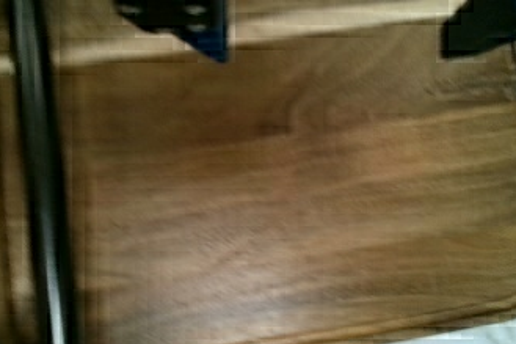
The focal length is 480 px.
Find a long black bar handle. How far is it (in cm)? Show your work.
Location: (41, 137)
Edges: (28, 190), (63, 186)
Size in the image = √((63 - 28)² + (190 - 186)²) = 35 px
Actual size ≈ 1.8 cm
Distance from the camera = focal length × actual size / size in the image = 480 × 1.8 / 35 = 24.7 cm
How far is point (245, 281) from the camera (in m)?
0.325
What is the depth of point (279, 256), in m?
0.329
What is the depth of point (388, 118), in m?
0.346
